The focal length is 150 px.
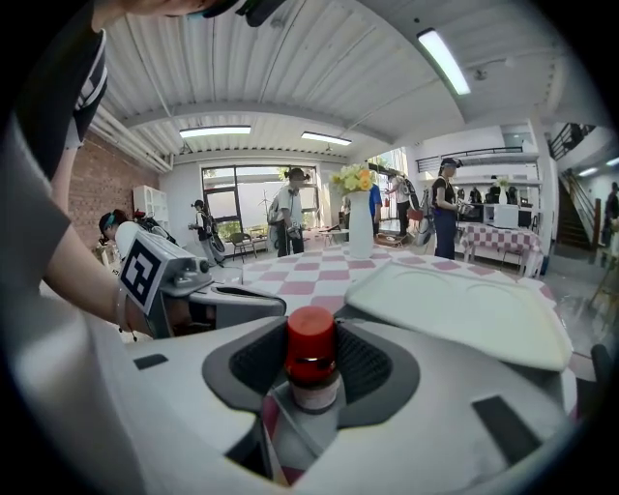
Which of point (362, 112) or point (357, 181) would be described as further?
point (362, 112)

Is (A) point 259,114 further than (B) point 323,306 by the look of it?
Yes

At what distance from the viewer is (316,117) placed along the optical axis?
2263 mm

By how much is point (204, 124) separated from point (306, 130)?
220.3 cm

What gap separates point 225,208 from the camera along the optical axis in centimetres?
400.7

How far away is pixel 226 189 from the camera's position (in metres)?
3.85

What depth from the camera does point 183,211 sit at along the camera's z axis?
323.9cm

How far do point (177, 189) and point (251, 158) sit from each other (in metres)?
2.30

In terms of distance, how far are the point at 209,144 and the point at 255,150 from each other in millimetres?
1269

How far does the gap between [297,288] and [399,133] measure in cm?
452.6

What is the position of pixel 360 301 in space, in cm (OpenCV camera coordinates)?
(5.8, 6.6, 15.5)

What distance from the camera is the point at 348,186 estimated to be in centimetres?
47.9

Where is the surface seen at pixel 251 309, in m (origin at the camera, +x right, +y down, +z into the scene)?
(-0.062, 0.072, 0.144)

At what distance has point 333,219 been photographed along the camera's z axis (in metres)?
4.45

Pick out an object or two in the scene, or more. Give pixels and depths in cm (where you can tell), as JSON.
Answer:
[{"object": "lid", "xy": [464, 312]}, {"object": "bottle", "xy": [311, 361], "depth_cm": 8.4}]

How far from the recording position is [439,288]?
0.14m

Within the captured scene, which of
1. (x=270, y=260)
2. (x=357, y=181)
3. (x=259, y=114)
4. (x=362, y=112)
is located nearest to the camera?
(x=357, y=181)

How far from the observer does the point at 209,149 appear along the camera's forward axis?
301.9 cm
